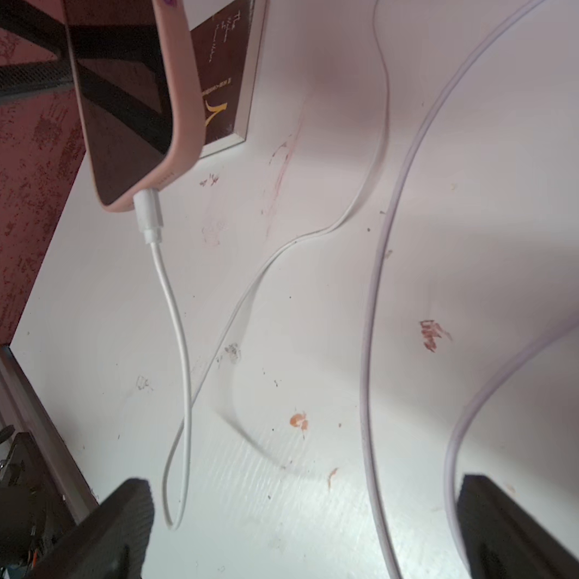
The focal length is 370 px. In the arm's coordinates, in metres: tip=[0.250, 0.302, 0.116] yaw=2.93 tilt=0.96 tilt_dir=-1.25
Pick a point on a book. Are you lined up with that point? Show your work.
Book: at (228, 36)
Spot straight below the gripper: (431, 467)
Offset right in the image ≈ -0.148 m
Offset up in the image ≈ 0.342 m
Image right, in the arm's axes = (cos(yaw), sin(yaw)) = (cos(2.93), sin(2.93)) = (-0.978, 0.210)
Image up, in the arm's axes = (-sin(yaw), cos(yaw)) = (-0.210, -0.978)
Move = offset right × image right + offset up × image up = -0.148 × (-0.978, 0.210) + 0.342 × (-0.210, -0.978) = (0.073, -0.366) m
Target = tip + move = (0.250, 0.302) + (0.073, -0.366) = (0.323, -0.064) m
Distance to move = √(0.073² + (-0.366)²) = 0.373 m
Lined up (within 0.02 m)? 0.373 ≥ 0.02, so no
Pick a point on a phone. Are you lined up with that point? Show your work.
Phone: at (138, 86)
Spot straight below the gripper: (431, 467)
Offset right in the image ≈ -0.041 m
Offset up in the image ≈ 0.118 m
Image right, in the arm's axes = (cos(yaw), sin(yaw)) = (cos(2.93), sin(2.93)) = (-0.978, 0.210)
Image up, in the arm's axes = (-sin(yaw), cos(yaw)) = (-0.210, -0.978)
Move = offset right × image right + offset up × image up = -0.041 × (-0.978, 0.210) + 0.118 × (-0.210, -0.978) = (0.015, -0.124) m
Target = tip + move = (0.250, 0.302) + (0.015, -0.124) = (0.265, 0.178) m
Distance to move = √(0.015² + (-0.124)²) = 0.125 m
Lined up (within 0.02 m)? 0.125 ≥ 0.02, so no
